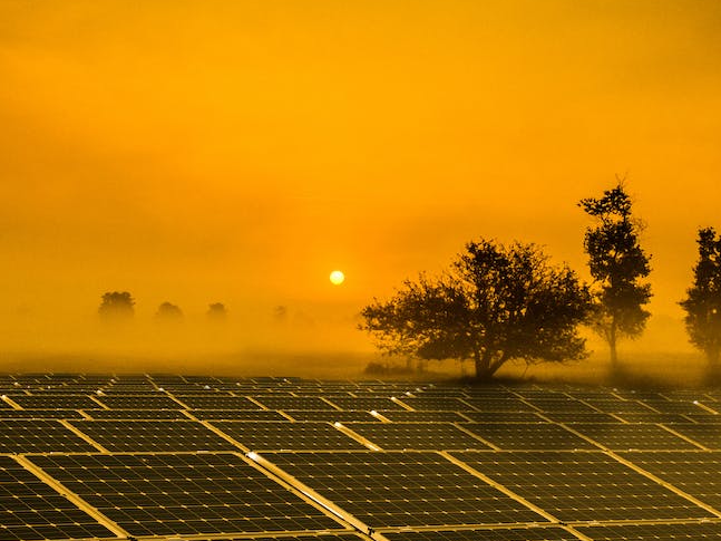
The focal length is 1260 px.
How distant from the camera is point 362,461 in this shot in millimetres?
26877

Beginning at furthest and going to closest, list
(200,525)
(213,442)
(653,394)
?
(653,394)
(213,442)
(200,525)

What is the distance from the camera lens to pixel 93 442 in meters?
26.1

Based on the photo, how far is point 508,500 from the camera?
25.7 metres

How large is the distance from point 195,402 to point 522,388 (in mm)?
11177

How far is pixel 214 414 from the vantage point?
29.9m

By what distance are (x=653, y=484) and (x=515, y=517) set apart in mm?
4810

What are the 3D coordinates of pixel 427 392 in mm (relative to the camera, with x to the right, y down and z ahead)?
(1964, 3556, 36917)

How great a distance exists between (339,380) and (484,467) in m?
15.5

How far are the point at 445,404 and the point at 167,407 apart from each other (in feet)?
25.3

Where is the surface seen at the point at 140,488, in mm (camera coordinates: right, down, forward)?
(-4051, 4015, 23630)

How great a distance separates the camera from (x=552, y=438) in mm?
30948

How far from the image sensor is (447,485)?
26.1 m

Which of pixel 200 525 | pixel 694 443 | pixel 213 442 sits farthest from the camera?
pixel 694 443

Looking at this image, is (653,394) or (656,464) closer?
(656,464)

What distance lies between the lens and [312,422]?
30.2 m

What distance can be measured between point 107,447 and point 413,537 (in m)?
6.80

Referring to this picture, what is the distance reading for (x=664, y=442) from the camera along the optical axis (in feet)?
105

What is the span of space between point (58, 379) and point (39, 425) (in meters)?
15.8

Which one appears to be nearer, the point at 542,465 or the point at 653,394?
the point at 542,465

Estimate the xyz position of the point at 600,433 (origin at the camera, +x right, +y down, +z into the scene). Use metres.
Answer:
(6.13, 4.17, 32.12)

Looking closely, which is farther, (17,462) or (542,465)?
(542,465)

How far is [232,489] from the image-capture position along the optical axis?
24.2m
